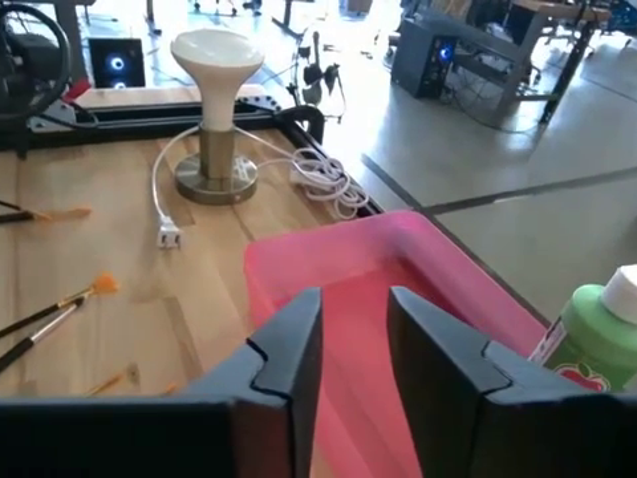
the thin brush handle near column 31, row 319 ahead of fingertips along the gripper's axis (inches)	7.8
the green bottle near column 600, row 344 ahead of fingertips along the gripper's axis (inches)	4.1
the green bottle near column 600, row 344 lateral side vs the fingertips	right
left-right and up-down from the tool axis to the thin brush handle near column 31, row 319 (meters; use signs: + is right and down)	(-0.242, 0.126)
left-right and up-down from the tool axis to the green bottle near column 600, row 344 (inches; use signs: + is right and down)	(5.6, 3.3)
